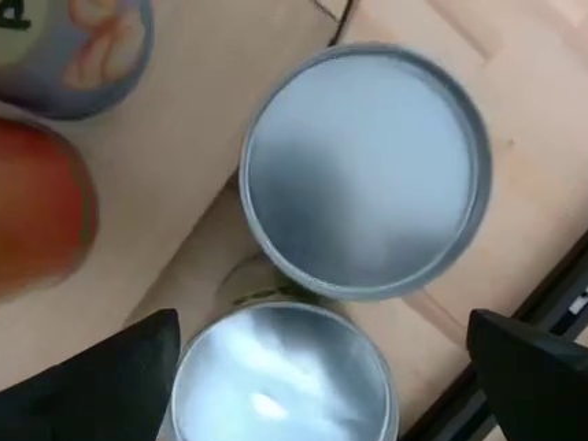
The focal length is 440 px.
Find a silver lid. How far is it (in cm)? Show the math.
Location: (366, 163)
Opposite edges: (276, 263), (456, 83)
Span in the image = sqrt((456 - 276)^2 + (263 - 83)^2) = 255 px
Physical span: about 6.8 cm
Depth = focal length * physical span / span in the image = 440 * 6.8 / 255 = 11.7 cm
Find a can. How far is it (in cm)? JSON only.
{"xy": [50, 55], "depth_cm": 11.3}
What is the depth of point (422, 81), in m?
0.117
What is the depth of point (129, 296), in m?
0.173
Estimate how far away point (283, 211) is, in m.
0.119
